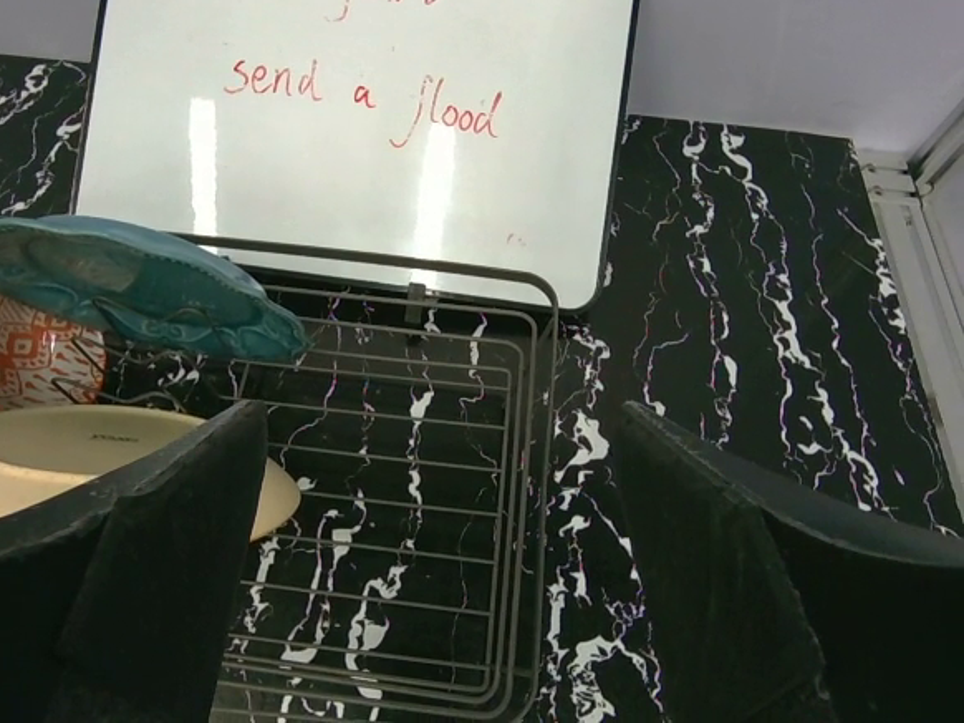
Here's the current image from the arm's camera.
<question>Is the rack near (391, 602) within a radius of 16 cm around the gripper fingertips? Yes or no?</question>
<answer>no</answer>
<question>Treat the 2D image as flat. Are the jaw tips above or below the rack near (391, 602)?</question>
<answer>above</answer>
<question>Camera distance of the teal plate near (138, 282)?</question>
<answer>40.9 cm</answer>
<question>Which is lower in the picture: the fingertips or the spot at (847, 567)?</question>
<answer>the spot at (847, 567)</answer>
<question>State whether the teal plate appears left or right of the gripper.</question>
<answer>left</answer>
